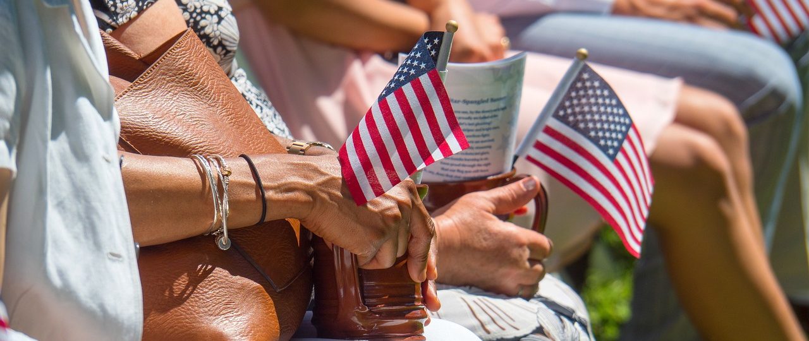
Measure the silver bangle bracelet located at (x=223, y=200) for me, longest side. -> roughly 7 cm
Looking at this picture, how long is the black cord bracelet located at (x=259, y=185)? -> roughly 5 cm
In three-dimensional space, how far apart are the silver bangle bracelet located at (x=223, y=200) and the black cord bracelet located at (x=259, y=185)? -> roughly 4 cm
